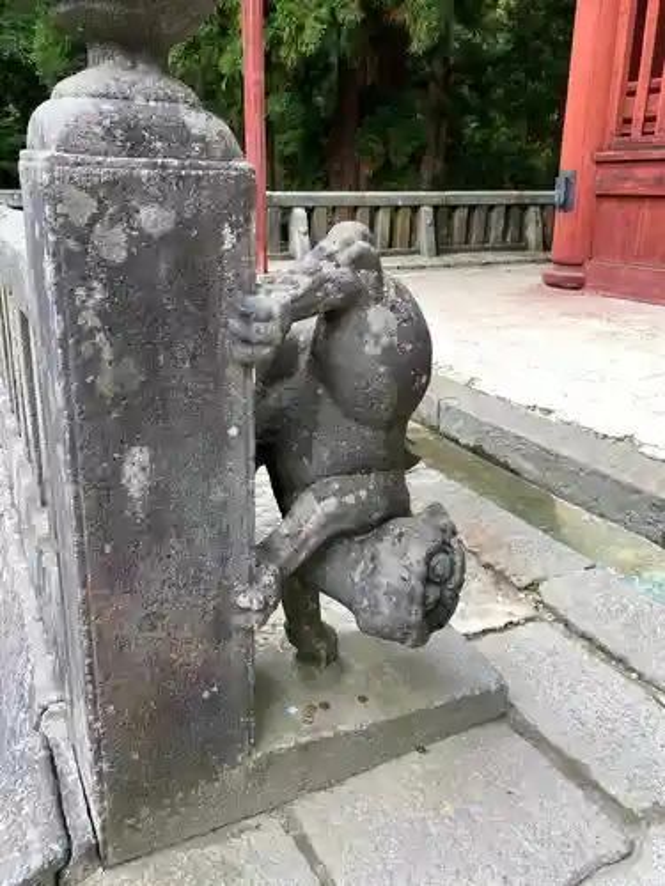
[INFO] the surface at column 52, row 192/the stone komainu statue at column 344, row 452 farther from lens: stone komainu statue at column 344, row 452
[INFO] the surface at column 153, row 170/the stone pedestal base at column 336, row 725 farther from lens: stone pedestal base at column 336, row 725
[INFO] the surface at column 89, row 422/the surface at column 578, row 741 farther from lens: surface at column 578, row 741
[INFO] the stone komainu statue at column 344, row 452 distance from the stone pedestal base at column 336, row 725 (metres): 0.40
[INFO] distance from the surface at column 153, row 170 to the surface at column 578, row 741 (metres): 1.06
